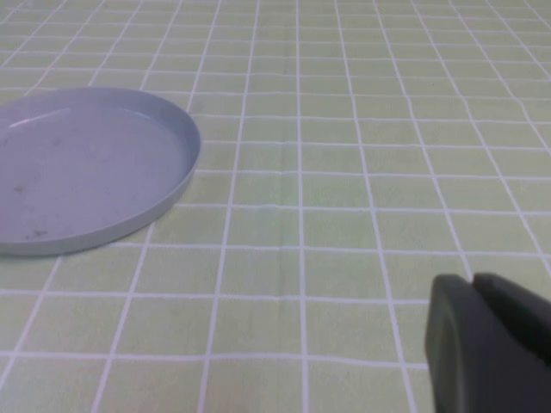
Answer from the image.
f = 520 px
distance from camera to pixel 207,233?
36.2 centimeters
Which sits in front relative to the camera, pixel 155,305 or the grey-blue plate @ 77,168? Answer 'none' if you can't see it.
pixel 155,305
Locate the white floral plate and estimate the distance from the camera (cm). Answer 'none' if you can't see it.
none
